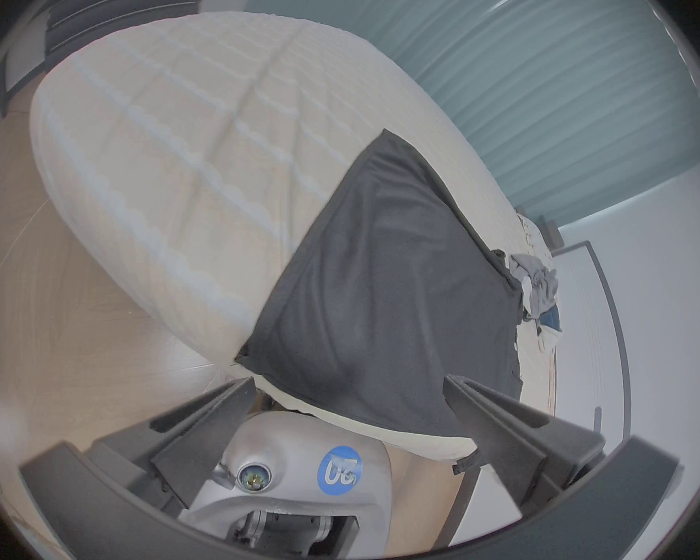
Please report the distance between the lens and the point at column 402, row 119.
=> 17.0 inches
Estimate the depth separation of the point at column 289, row 194 relative to the point at column 254, row 350.
=> 2.1 inches
Camera distance of the point at column 288, row 236?
=> 7.0 inches
I want to know how far the point at column 323, row 237 is from the camera.
=> 7.5 inches
